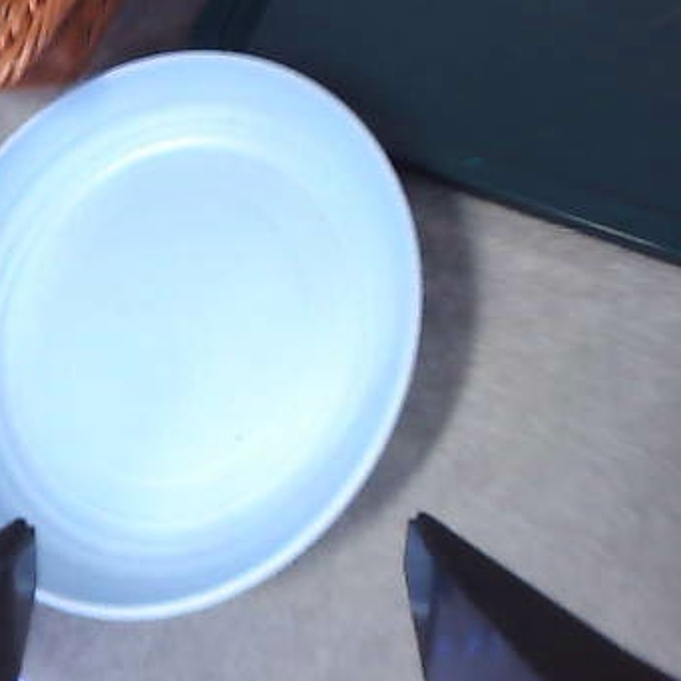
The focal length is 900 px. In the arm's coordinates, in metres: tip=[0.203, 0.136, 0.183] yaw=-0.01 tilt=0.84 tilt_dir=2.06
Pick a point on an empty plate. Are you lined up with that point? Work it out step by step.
Empty plate: at (164, 333)
Spot straight below the gripper: (479, 603)
Error right in the picture ≈ -0.103 m
Error up in the picture ≈ 0.094 m
Picture right, in the arm's axes = (cos(yaw), sin(yaw)) = (cos(-0.01), sin(-0.01)) = (1.000, -0.010)
Picture up, in the arm's axes = (-sin(yaw), cos(yaw)) = (0.010, 1.000)
Move = error right · picture right + error up · picture up = -0.103 · (1.000, -0.010) + 0.094 · (0.010, 1.000) = (-0.102, 0.095) m
Goal = tip + move = (0.203, 0.136) + (-0.102, 0.095) = (0.101, 0.231) m
Length of the move = √((-0.102)² + 0.095²) = 0.139 m
Lined up (within 0.02 m)? 0.139 ≥ 0.02, so no
